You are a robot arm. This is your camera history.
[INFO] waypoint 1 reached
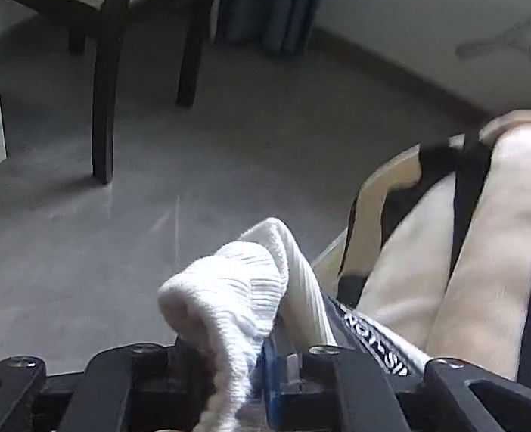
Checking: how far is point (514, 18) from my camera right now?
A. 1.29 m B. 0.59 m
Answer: A
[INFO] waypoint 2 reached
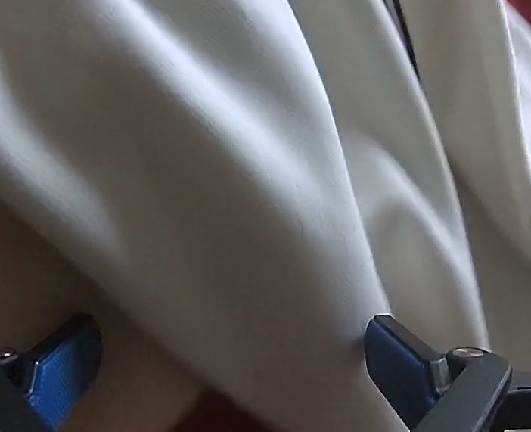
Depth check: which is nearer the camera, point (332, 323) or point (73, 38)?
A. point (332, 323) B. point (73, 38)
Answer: B
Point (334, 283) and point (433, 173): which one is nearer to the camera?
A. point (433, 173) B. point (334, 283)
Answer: B
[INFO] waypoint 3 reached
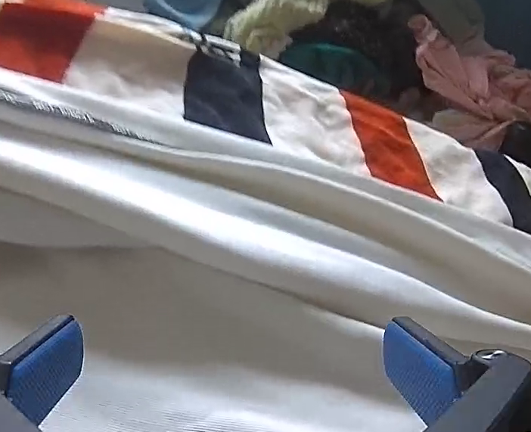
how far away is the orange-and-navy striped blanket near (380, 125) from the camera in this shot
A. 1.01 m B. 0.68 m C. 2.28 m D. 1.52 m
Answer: B
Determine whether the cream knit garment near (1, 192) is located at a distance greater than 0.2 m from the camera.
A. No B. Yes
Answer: B
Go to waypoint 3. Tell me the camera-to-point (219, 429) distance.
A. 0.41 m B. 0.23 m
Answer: B
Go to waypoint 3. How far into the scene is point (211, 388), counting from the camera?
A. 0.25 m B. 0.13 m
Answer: A
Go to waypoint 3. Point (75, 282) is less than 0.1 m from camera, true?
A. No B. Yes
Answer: A
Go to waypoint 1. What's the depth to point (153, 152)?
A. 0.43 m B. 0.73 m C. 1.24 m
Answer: C
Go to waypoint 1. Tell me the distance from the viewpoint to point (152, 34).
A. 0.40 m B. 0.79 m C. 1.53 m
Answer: C
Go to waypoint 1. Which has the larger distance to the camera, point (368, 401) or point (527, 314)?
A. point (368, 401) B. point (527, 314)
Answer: B
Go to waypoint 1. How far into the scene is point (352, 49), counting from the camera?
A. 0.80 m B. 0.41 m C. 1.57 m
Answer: C
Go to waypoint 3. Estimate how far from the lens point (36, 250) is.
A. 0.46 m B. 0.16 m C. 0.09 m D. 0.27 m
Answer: D
